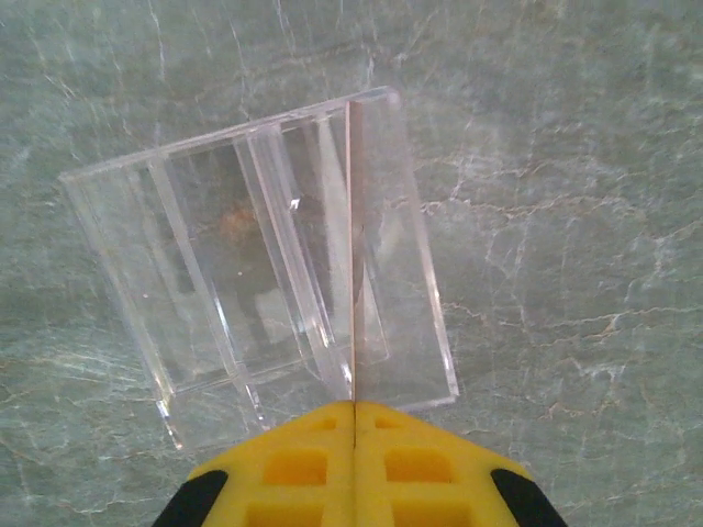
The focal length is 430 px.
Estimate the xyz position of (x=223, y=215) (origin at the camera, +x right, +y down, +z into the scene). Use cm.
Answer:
(-5.5, -1.8, 17.7)

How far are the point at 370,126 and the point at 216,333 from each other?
0.367ft

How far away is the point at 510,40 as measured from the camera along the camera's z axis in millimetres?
176

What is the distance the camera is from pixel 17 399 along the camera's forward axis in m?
0.185

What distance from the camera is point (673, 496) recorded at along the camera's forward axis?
0.269 metres

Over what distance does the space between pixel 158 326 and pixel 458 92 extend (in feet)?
0.535

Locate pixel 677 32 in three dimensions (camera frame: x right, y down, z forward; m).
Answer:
(0.141, -0.100, 0.187)

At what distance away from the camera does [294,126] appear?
0.173 metres

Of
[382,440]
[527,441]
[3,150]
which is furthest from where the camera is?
[527,441]

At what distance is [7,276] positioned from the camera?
0.560 feet

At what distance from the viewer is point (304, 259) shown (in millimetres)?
188

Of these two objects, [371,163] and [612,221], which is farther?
[612,221]

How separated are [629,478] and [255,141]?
0.942 feet

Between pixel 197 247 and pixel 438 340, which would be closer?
pixel 197 247

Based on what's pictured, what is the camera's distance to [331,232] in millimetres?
187

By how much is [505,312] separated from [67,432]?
8.36 inches

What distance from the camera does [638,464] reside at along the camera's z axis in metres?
0.256
